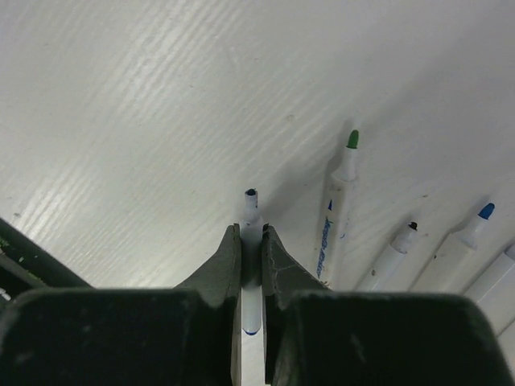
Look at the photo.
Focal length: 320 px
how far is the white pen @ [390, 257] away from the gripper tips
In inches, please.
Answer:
2.6 inches.
